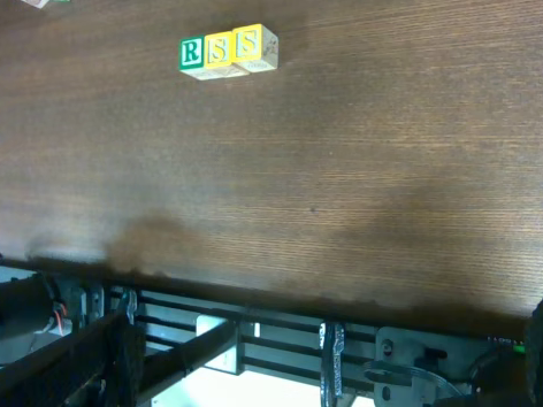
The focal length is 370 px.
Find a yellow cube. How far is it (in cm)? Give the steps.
Pixel: (255, 40)
Edges: (254, 24), (256, 71)
Apparent size = √((256 − 254)² + (71 − 24)²) = 47 px
Real size ≈ 4.1 cm
Distance from the camera = focal length × real size / apparent size = 370 × 4.1 / 47 = 32.3 cm
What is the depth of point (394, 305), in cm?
31.1
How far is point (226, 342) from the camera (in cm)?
33.8
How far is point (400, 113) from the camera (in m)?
0.31
